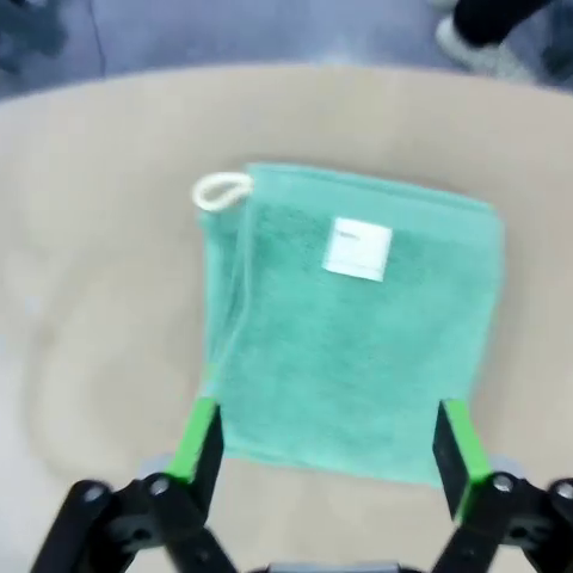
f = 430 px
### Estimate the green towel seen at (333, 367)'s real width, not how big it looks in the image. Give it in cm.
17.5cm wide.

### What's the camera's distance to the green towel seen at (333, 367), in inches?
About 10.0in.

